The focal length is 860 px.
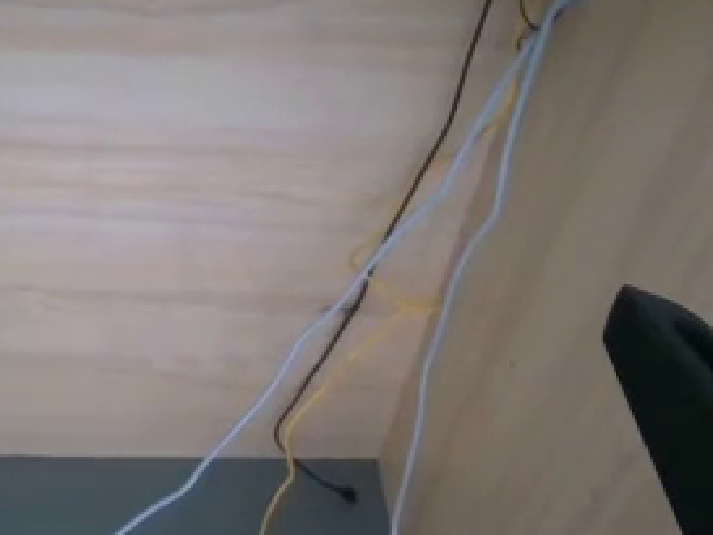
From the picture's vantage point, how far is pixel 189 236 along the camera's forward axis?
92.4cm

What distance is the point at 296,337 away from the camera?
1048 millimetres

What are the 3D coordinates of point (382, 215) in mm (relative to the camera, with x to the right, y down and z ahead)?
(25, -52, 946)

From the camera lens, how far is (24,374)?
1.017 meters

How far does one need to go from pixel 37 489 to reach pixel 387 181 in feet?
1.975

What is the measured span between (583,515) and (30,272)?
0.602 metres

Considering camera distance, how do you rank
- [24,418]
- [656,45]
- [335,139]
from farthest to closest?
[24,418], [335,139], [656,45]

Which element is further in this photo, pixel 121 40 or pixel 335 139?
pixel 335 139

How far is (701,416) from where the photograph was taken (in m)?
0.103

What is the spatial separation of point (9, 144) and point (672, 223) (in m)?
0.577

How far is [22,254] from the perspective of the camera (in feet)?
2.964

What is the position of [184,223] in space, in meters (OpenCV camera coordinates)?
(-0.180, -0.045, 0.913)

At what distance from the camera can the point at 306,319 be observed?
1031mm

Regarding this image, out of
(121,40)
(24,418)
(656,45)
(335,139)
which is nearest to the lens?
(656,45)

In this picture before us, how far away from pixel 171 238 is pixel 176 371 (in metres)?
0.210

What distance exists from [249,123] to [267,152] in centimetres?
3.8

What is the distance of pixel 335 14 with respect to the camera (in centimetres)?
79.5

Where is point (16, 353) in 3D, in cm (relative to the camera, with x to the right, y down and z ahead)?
(-40.2, 10.3, 99.6)

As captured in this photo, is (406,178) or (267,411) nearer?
(406,178)

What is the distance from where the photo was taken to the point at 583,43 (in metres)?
0.768

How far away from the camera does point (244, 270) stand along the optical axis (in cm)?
96.6

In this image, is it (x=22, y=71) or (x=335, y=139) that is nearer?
(x=22, y=71)

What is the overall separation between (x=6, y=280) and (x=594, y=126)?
60.5cm
